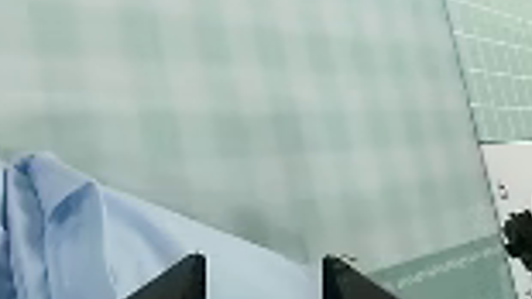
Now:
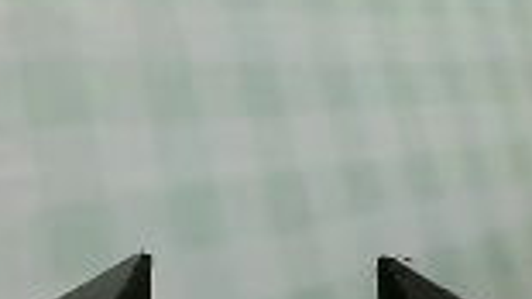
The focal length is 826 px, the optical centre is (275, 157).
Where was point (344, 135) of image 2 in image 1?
[225, 90]
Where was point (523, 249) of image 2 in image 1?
[380, 208]
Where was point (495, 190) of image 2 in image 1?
[358, 154]
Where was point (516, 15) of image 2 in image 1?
[384, 2]
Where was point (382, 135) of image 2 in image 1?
[259, 94]
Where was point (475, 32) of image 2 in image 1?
[346, 12]
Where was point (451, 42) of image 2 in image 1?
[324, 19]
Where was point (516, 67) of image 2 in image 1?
[381, 47]
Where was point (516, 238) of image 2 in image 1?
[375, 199]
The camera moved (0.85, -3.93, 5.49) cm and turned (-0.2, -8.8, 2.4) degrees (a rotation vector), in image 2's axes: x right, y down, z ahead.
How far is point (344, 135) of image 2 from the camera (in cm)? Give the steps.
Match in image 1: (225, 90)
Lens distortion: small
With the camera's turn undone = (225, 90) rotated by (0.2, 8.8, -2.4) degrees = (349, 86)
Shift in y = 86 - 135 = -49 px
Pixels from centre = 86 - 157 = -71 px
Depth = (focal length × move down - pixels from centre × move ahead) / shift = (826 × (-3.93) - (-71) × 5.49) / (-49) = (-3246.18 - (-389.79)) / (-49) = -2856.39 / (-49) = 58.3 cm
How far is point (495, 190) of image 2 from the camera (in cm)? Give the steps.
Match in image 1: (358, 154)
Lens distortion: small
With the camera's turn undone = (358, 154) rotated by (0.2, 8.8, -2.4) degrees = (489, 145)
Shift in y = 145 - 190 = -45 px
Pixels from centre = 145 - 157 = -12 px
Depth = (focal length × move down - pixels from centre × move ahead) / shift = (826 × (-3.93) - (-12) × 5.49) / (-45) = (-3246.18 - (-65.88)) / (-45) = -3180.3 / (-45) = 70.7 cm
